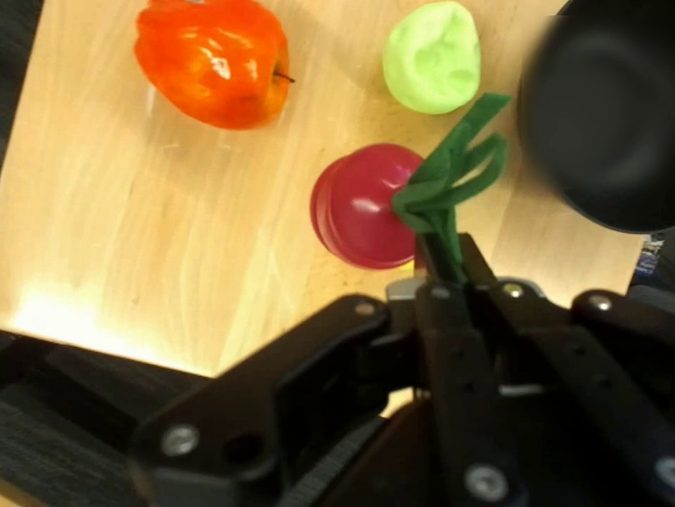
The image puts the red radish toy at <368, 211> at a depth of 19.6 cm.
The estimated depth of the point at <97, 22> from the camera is 33.4 cm.
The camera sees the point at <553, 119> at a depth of 37.7 cm.
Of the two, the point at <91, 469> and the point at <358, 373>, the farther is the point at <91, 469>.
